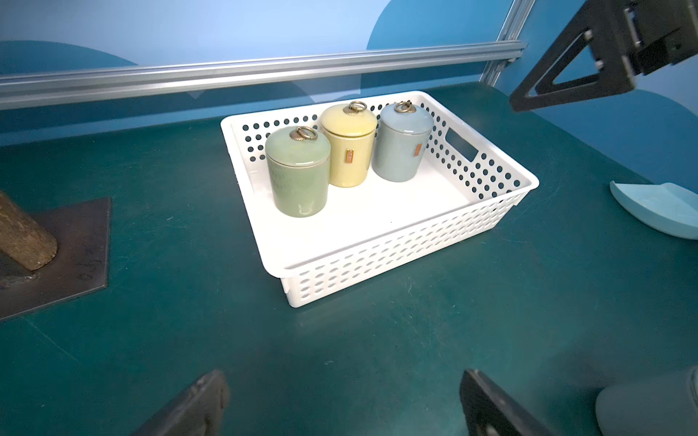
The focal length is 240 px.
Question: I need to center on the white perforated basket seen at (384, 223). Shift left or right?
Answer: right

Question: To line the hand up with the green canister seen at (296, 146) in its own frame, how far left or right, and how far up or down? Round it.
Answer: left: 5 centimetres, then up: 5 centimetres

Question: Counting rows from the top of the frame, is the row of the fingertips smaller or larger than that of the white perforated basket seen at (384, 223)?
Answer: larger

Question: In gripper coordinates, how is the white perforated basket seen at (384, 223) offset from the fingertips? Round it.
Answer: right: 5 centimetres, then down: 5 centimetres, then forward: 25 centimetres

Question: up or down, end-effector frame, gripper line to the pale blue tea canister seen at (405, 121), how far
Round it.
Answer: up: 7 centimetres

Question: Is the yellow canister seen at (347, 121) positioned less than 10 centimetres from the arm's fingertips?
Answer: no

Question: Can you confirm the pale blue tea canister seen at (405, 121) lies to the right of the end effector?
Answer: yes

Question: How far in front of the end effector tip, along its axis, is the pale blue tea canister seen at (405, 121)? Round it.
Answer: 31 centimetres

